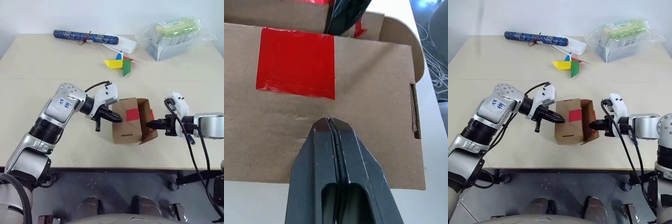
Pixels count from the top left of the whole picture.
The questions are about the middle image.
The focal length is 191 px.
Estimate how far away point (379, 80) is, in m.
0.119
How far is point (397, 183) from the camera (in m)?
0.099
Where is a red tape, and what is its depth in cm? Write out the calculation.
Position in the image: (296, 62)
Opposite edges: (259, 58), (334, 67)
Apparent span = √((334 − 259)² + (67 − 58)²) = 76 px
Actual span ≈ 4.6 cm
Distance from the camera = focal length × actual span / apparent span = 191 × 4.6 / 76 = 11.6 cm
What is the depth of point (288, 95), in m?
0.110
